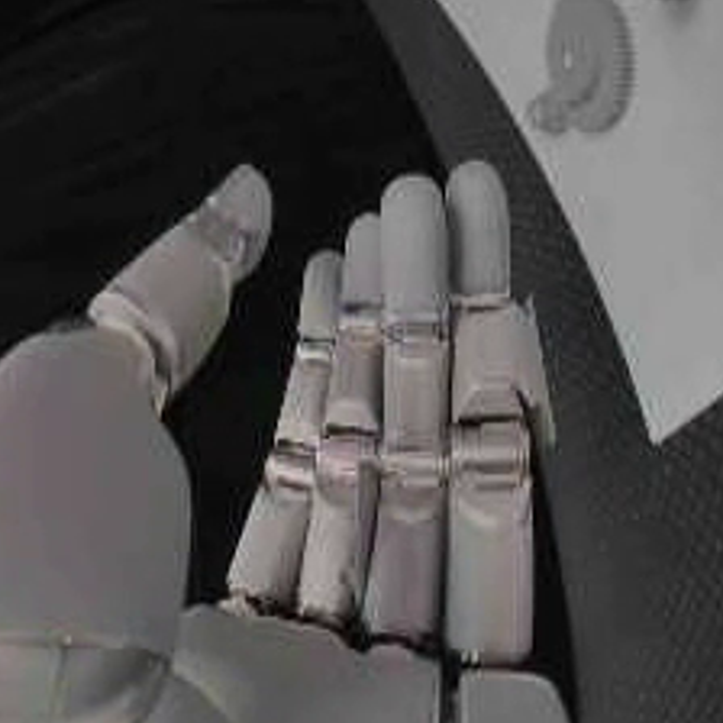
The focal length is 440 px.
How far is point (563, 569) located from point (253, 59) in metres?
0.706

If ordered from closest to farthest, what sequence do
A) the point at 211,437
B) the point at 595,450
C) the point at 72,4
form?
the point at 595,450 → the point at 211,437 → the point at 72,4

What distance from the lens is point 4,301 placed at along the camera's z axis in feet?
1.871

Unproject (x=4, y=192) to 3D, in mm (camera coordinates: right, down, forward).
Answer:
(-668, -277, 641)

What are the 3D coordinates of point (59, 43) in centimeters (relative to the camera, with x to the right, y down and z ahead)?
(-64.2, -60.7, 75.1)

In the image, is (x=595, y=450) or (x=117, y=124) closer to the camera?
(x=595, y=450)

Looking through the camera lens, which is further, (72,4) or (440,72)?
(72,4)

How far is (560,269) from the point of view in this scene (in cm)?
25.7

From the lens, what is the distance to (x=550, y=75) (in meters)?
0.195

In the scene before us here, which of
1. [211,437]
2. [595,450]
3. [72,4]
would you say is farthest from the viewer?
[72,4]

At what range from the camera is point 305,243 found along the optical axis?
576 mm

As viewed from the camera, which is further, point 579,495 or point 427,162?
point 427,162

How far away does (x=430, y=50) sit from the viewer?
326mm

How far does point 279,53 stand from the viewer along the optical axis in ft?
2.188

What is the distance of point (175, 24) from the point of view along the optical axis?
0.716 meters

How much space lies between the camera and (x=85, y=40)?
2.431 ft

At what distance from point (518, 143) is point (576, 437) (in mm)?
144

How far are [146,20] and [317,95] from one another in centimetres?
43.5

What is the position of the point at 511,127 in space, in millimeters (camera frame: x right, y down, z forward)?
(99, -113, 265)

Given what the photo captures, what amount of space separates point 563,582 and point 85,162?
2.655ft

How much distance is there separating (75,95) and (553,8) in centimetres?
87.0

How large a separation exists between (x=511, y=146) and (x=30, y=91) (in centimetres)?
98.5

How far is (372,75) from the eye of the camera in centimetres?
64.1
